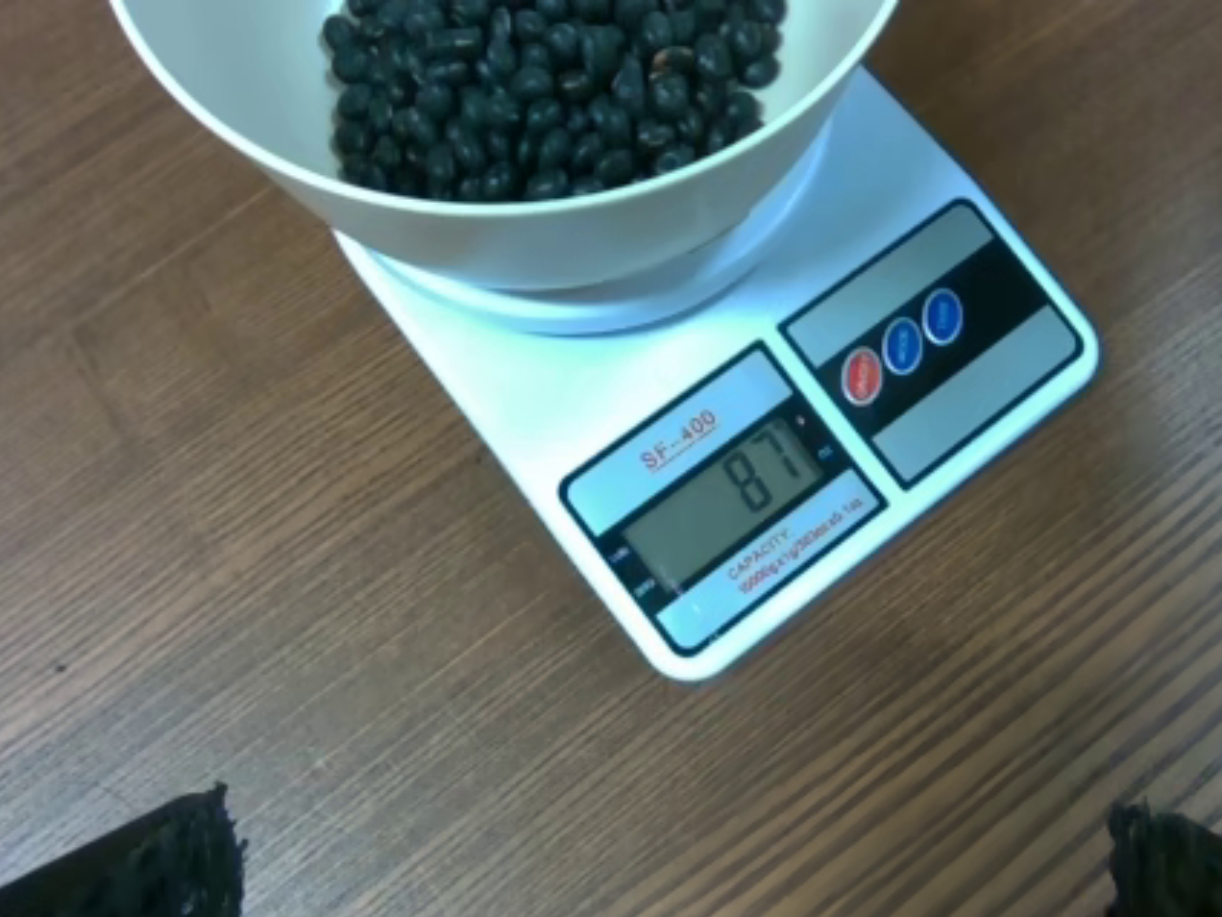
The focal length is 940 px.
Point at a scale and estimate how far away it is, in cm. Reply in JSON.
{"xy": [736, 408], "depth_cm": 24.5}
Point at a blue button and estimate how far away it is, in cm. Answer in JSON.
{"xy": [940, 307], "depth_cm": 25.4}
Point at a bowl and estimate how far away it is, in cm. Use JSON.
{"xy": [237, 56], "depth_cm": 21.4}
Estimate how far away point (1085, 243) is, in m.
0.283
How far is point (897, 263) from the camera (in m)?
0.255
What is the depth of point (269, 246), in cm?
27.8
